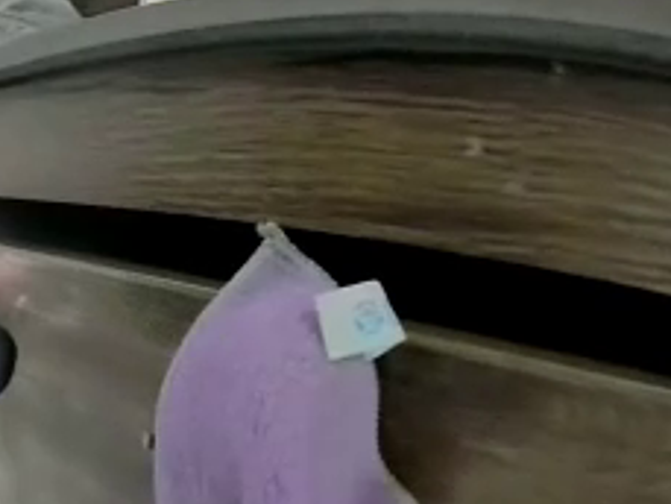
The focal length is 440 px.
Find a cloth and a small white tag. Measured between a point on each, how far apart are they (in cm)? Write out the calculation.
Cloth: pixel (262, 429), depth ≈ 10.3 cm
Small white tag: pixel (361, 323), depth ≈ 11.2 cm
Difference in the image plane ≈ 3.6 cm
Depth difference = 11.2 − 10.3 = 0.9 cm
Straight-line distance = √(difference in the image plane² + depth difference²) = √(3.6² + 0.9²) = 3.7 cm
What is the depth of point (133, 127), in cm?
14.0
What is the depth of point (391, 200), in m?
0.109
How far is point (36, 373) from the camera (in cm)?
20.5
